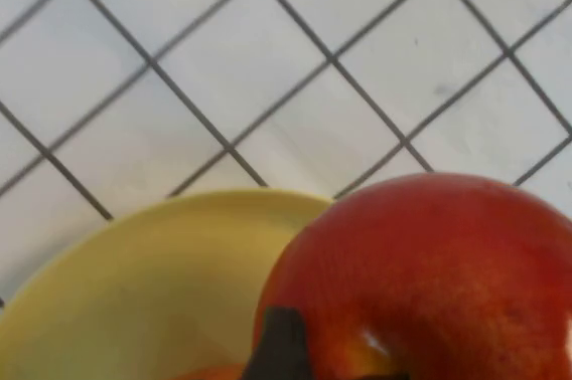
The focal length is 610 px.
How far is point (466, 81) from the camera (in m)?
0.206
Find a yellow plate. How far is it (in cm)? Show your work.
Position in the image: (150, 303)
Edge pixels: (85, 243), (171, 376)
Span in the image = sqrt((171 - 85)**2 + (376 - 243)**2) = 158 px
Real span ~ 5.6 cm
Depth = focal length * real span / span in the image = 610 * 5.6 / 158 = 21.6 cm
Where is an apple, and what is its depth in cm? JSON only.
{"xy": [427, 283], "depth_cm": 10.2}
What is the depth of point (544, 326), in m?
0.094
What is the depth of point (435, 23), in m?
0.203
